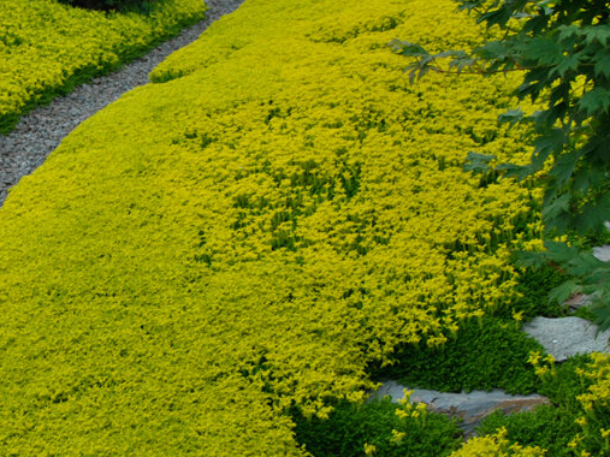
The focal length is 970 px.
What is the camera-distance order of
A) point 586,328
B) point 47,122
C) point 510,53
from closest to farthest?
1. point 510,53
2. point 586,328
3. point 47,122

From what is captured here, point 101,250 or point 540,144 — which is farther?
point 101,250

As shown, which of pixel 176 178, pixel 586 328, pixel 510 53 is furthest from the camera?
pixel 176 178

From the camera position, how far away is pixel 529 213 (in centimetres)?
650

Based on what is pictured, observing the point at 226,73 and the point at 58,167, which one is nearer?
the point at 58,167

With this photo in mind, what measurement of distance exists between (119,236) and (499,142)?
2.91m

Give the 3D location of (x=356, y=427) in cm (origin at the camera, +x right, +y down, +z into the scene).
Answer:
(25, 98, 479)

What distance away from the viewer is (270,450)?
4555 millimetres

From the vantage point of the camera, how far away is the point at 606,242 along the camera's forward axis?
6150mm

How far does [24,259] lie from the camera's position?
19.5 ft

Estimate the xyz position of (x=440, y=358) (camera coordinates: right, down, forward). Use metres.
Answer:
(0.72, 0.70, 5.28)

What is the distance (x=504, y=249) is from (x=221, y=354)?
1964 millimetres

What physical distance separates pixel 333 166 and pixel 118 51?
3.74m

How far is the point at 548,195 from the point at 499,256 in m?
1.79

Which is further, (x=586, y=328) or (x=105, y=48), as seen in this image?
(x=105, y=48)

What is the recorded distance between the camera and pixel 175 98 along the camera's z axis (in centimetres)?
806

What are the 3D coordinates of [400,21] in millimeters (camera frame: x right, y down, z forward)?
(877, -1964, 9512)

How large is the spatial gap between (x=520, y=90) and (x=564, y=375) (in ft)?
6.07

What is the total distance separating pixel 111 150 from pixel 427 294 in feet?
9.38

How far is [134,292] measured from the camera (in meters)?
5.61

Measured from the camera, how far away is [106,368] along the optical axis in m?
5.00

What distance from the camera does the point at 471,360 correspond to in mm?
5269

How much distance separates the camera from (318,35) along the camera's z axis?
30.4 ft
